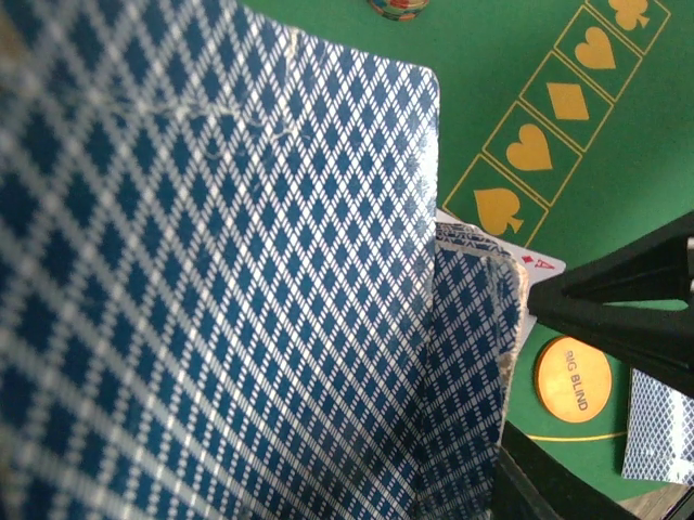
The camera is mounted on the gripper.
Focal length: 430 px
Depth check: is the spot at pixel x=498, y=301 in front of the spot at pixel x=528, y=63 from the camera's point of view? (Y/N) Y.
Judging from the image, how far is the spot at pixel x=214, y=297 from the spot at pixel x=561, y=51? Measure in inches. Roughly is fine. Approx. 12 in.
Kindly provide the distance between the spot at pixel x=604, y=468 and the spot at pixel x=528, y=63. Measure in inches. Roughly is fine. Approx. 10 in.
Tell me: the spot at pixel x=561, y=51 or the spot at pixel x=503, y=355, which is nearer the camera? The spot at pixel x=503, y=355.
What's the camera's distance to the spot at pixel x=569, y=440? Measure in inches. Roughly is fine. Approx. 9 in.
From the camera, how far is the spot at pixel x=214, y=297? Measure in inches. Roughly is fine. Approx. 2 in.
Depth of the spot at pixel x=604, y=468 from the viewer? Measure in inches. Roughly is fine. Approx. 10 in.
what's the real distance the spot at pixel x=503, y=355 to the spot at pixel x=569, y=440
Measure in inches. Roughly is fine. Approx. 9 in.
